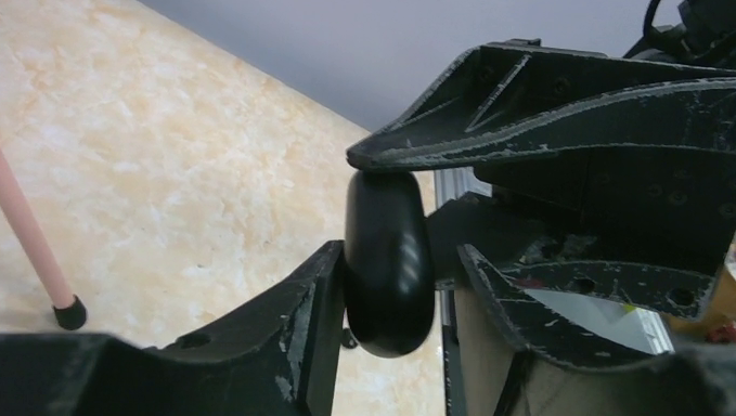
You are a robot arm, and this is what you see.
What is the distance between the camera and pixel <339, 310>? 13.5 centimetres
What's the range from the camera to pixel <203, 335>? 7.9 centimetres
In terms of depth, which comes first from the camera: pixel <699, 225> or pixel <126, 231>? Pixel <699, 225>
Looking at this photo, is pixel <557, 219> or pixel <233, 102> farther from where the picture was taken? Pixel <233, 102>
What is the distance between pixel <203, 335> and pixel <557, 219>, measured point to point? 15.0 centimetres
Camera-to-pixel <103, 85> range? 55.2 centimetres
